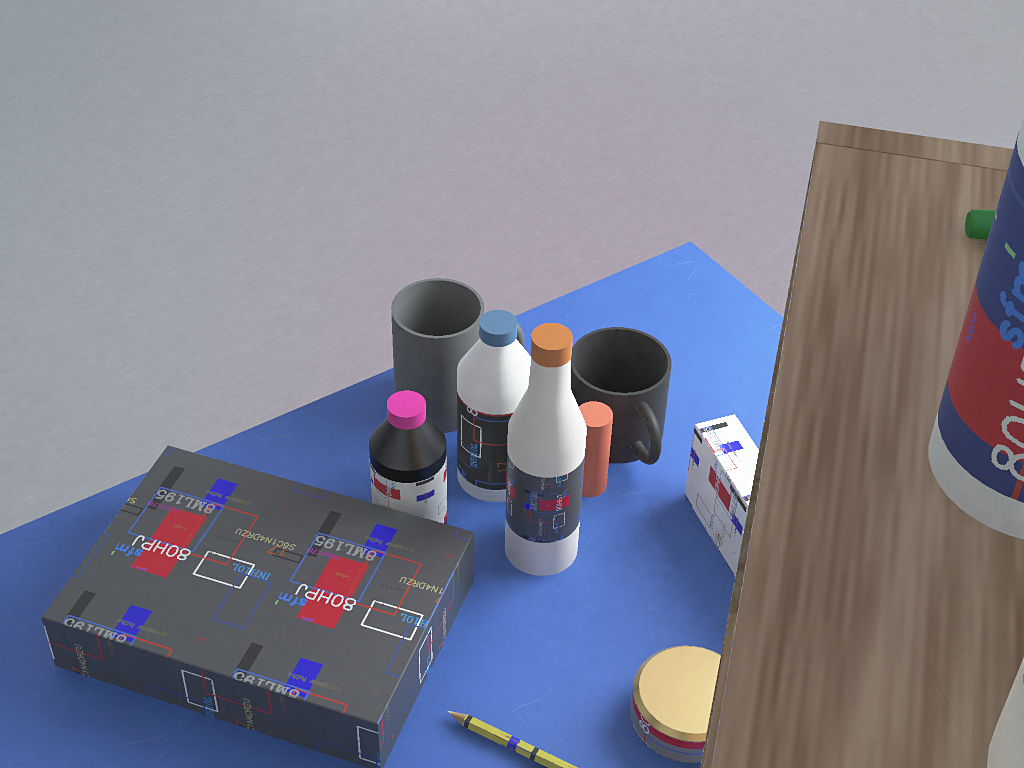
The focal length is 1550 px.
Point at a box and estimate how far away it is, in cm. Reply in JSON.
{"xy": [265, 604], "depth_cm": 115.1}
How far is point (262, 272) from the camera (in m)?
2.575
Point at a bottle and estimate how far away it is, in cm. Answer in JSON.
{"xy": [545, 461], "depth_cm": 116.4}
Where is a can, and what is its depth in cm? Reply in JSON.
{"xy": [675, 701], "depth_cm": 112.5}
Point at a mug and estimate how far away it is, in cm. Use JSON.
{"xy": [435, 354], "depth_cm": 130.7}
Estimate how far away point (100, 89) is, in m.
2.970
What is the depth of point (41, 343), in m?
2.434
